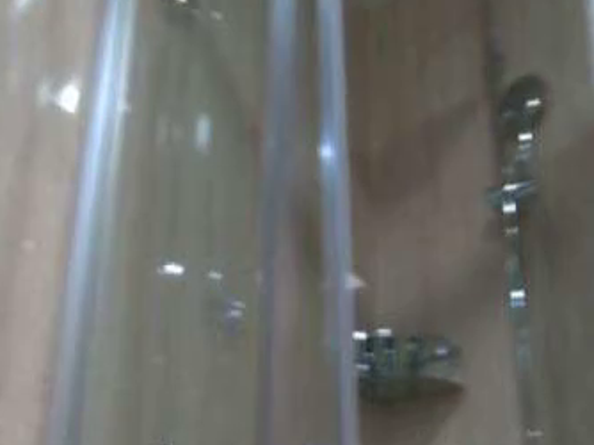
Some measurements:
The depth gap between pixel 66,436 and the farther shower fittings at 408,358 is five hundred twenty-five millimetres.
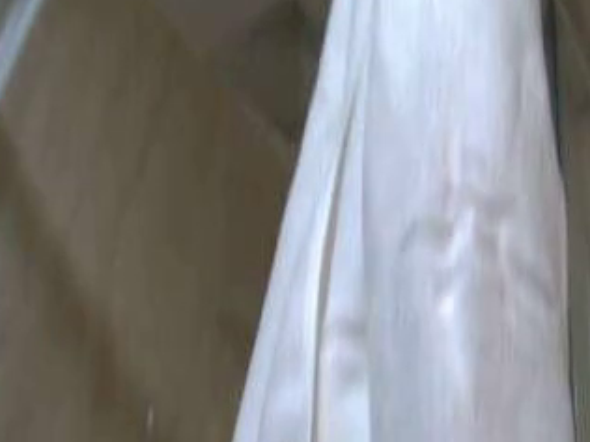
The depth gap between the hanging towel at 432,278 and the farther pixel 167,329 is nine hundred thirty-six millimetres.
